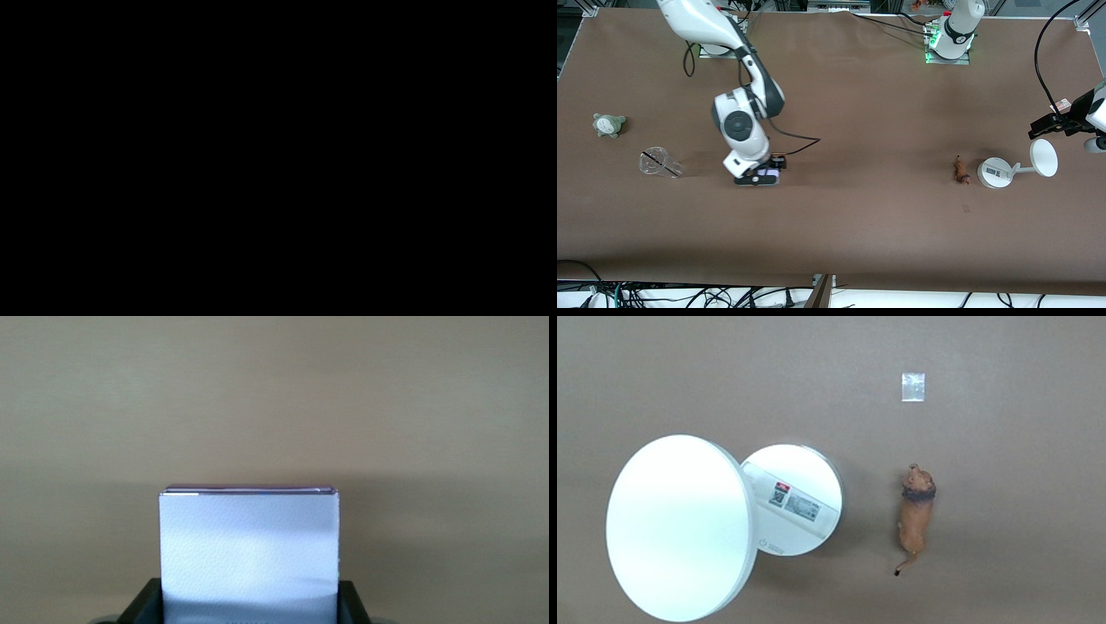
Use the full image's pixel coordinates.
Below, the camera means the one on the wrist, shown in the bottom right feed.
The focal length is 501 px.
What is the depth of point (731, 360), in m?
0.535
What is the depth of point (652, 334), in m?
0.532
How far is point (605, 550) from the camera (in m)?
0.560
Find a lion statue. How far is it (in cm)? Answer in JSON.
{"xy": [914, 519], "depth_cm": 49.7}
